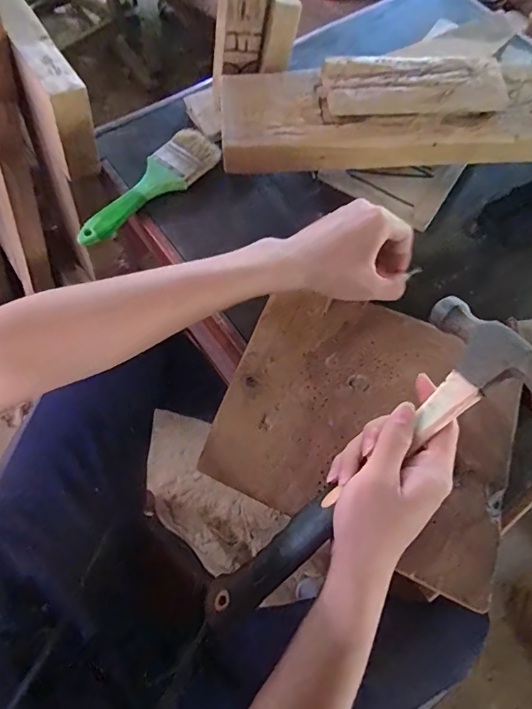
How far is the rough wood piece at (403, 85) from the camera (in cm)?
47.8
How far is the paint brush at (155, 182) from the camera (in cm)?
52.3
